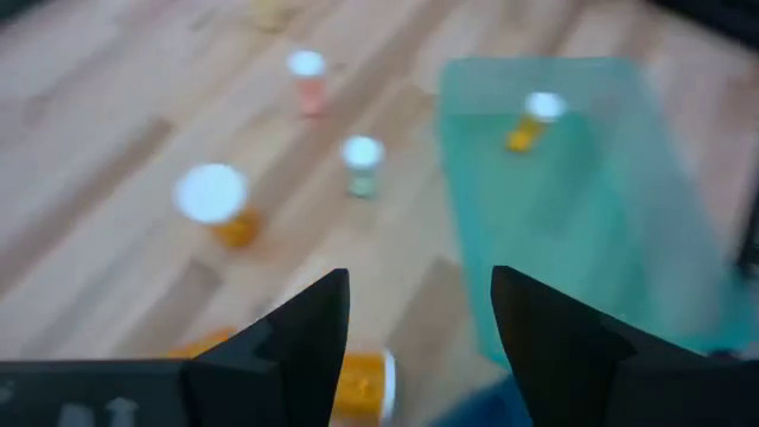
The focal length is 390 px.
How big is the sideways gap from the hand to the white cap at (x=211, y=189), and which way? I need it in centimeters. left 13.1
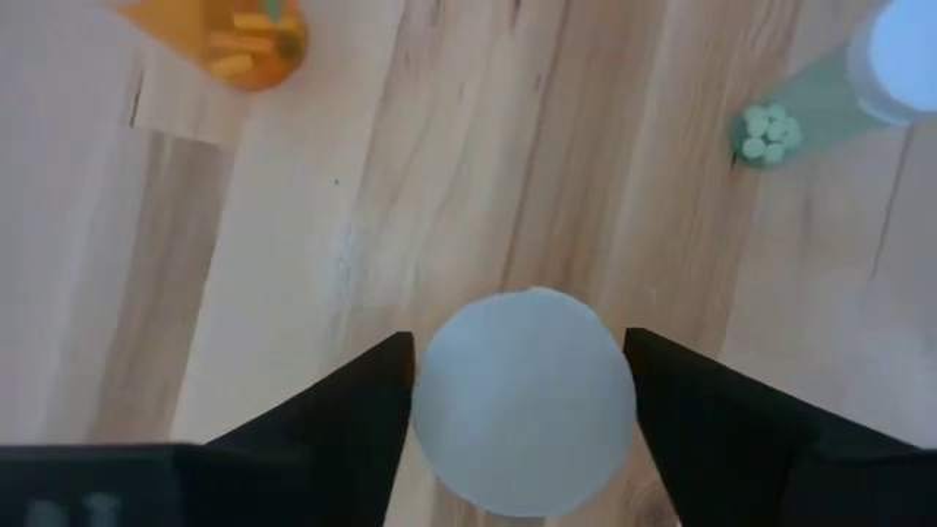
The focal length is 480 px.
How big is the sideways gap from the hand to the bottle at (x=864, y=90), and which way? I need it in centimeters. right 7.6
